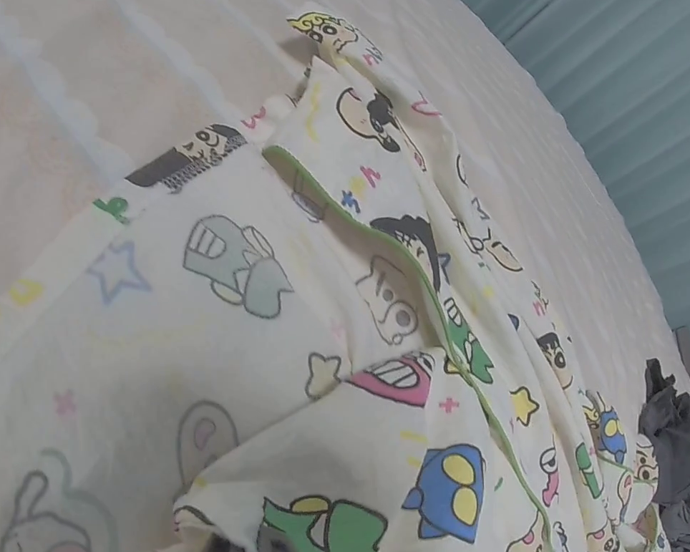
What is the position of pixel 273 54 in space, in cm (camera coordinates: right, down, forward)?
(-4.1, -15.0, 23.2)

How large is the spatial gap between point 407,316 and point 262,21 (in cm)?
23.4

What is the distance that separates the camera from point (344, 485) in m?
0.097

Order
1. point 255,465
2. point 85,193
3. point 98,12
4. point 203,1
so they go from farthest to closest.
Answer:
point 203,1 → point 98,12 → point 85,193 → point 255,465

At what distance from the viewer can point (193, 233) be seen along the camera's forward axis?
0.133 meters

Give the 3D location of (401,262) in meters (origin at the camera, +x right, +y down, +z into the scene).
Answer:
(0.027, -0.007, 0.181)

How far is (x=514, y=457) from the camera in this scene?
0.180 m

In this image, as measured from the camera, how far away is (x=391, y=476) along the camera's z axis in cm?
10.3

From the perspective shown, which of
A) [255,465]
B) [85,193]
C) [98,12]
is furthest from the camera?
[98,12]

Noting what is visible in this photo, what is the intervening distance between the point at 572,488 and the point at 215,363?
26.5 centimetres

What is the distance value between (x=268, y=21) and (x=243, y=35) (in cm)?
4.3

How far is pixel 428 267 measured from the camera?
0.563 feet

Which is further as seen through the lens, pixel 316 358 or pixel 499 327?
pixel 499 327

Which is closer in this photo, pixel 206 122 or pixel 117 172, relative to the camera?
pixel 117 172

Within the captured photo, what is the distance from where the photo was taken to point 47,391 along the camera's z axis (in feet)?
0.259

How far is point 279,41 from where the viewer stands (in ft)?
0.802

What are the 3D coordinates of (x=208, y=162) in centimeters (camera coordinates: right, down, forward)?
(-5.8, -5.2, 15.6)

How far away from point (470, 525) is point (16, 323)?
17.0 cm

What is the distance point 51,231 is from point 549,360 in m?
0.274

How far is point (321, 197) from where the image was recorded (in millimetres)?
182

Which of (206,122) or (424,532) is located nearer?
(424,532)

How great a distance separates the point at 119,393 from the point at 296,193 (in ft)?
0.402

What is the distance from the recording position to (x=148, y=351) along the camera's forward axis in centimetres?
10.3
